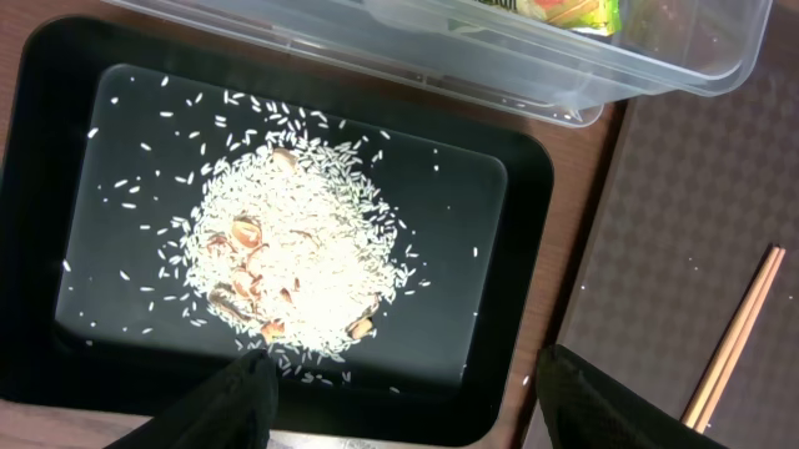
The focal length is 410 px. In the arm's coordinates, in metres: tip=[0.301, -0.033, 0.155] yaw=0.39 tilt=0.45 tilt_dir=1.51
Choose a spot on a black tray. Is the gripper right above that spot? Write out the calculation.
Black tray: pixel (122, 376)
Spot straight below the gripper: (348, 264)
Offset right in the image: about -0.129 m
Offset up in the image: about -0.062 m
Image right, in the arm's axes = (cos(yaw), sin(yaw)) = (cos(0.39), sin(0.39)) = (0.925, 0.380)
Image up, in the arm's axes = (-sin(yaw), cos(yaw)) = (-0.380, 0.925)
Move = offset right * image right + offset up * image up = -0.129 * (0.925, 0.380) + (-0.062) * (-0.380, 0.925) = (-0.096, -0.106) m
Target = tip + move = (0.301, -0.033) + (-0.096, -0.106) = (0.205, -0.139) m
Length of the move = sqrt((-0.096)^2 + (-0.106)^2) = 0.143 m
Lined up (within 0.02 m)? 0.143 >= 0.02, so no
